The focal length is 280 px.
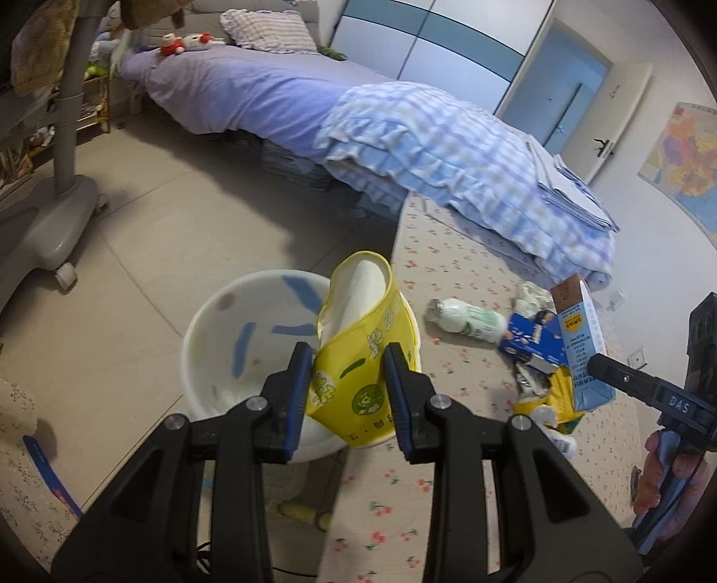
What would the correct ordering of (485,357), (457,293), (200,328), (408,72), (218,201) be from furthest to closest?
(408,72) → (218,201) → (457,293) → (485,357) → (200,328)

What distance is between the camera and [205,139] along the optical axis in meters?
0.97

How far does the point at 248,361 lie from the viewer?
360mm

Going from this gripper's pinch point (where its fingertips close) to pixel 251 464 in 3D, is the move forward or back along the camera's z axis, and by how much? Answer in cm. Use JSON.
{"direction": "back", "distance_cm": 7.7}

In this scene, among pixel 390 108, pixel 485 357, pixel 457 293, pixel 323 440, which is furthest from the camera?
pixel 390 108

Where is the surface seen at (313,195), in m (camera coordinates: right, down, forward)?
(-0.120, -0.305, 0.934)

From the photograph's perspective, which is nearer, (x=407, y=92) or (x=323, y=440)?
(x=323, y=440)

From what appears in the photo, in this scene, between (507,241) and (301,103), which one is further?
(301,103)

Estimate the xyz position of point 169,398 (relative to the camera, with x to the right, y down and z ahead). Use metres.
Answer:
(-0.332, 0.217, 0.403)

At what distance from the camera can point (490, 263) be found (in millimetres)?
442

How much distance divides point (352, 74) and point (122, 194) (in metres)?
1.18

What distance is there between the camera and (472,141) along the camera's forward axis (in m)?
0.45

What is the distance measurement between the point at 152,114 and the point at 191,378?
5.381 feet

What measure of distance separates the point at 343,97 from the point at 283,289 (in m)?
0.50

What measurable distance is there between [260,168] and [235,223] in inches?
13.15

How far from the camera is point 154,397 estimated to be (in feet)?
1.28

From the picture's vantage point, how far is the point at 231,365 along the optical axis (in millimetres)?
322

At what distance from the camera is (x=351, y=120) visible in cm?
48.9

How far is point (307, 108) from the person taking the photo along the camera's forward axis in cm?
58.2

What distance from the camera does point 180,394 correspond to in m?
0.42

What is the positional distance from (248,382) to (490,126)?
27.35 inches

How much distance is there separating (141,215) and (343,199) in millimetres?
695

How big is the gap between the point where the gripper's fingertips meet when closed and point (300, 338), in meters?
0.24

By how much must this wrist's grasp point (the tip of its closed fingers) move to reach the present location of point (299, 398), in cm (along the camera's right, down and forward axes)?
(-1.6, 0.4, -4.6)

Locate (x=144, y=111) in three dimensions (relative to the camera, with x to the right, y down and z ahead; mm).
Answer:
(-1188, -1000, 1047)

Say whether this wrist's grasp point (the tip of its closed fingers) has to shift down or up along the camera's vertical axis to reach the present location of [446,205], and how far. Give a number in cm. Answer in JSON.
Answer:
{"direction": "up", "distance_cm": 17.9}

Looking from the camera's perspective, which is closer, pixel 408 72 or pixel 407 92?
pixel 407 92
